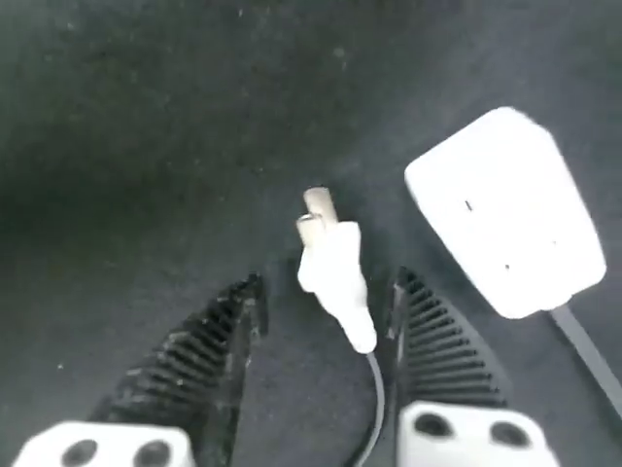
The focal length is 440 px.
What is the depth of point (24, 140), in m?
0.117
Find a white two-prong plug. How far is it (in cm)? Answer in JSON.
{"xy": [330, 266], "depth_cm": 12.0}
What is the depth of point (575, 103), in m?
0.108
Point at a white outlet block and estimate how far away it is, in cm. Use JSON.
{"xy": [505, 208], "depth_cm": 10.7}
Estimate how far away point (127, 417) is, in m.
0.078
